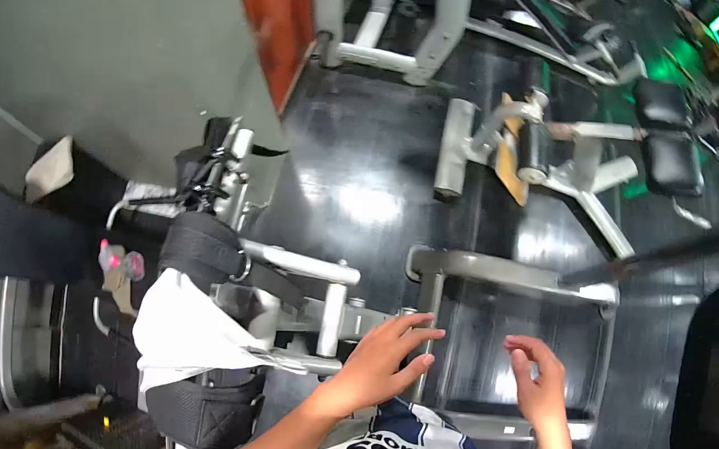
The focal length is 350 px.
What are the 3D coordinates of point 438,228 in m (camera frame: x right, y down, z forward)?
(0.348, 0.015, 1.488)

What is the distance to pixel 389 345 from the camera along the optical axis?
1.316ft

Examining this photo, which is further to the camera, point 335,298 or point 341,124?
point 341,124

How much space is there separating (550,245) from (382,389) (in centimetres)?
140.5

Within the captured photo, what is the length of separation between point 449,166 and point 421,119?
0.870 feet

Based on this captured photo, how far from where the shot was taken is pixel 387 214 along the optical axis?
4.787ft

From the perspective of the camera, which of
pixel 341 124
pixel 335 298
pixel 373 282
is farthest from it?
pixel 341 124

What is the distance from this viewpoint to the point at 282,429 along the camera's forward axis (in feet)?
1.155

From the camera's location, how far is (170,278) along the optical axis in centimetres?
40.6

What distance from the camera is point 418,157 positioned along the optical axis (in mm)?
1540

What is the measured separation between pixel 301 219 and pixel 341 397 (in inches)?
45.46

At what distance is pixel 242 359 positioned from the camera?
0.383 meters

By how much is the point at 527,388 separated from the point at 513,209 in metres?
1.275

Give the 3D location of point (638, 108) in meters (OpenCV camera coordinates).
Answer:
(1.048, -0.494, 0.946)

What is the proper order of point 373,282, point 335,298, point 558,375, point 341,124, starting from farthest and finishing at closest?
point 341,124 > point 373,282 > point 335,298 > point 558,375

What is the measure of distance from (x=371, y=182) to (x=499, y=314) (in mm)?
809

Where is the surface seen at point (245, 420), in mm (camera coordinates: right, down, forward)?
(-179, 287, 435)

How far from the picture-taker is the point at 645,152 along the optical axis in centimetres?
89.9

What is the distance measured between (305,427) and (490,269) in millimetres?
1142

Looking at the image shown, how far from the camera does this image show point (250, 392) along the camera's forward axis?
43.8cm

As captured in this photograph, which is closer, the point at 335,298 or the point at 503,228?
the point at 335,298

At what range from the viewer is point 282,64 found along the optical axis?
1.454m
